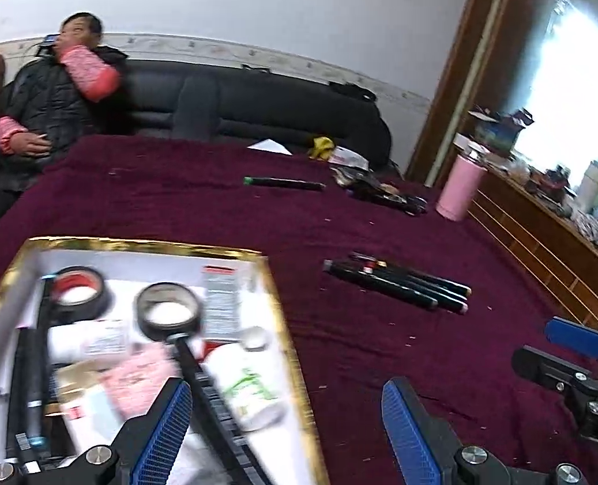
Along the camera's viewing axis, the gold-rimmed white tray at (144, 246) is 11.9 in out.
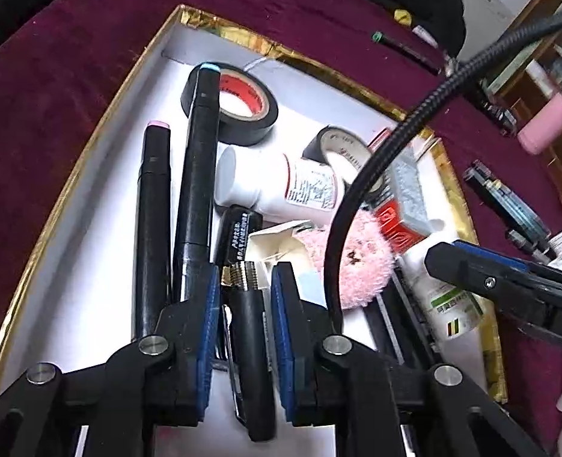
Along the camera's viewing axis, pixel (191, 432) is 4.9 in out.
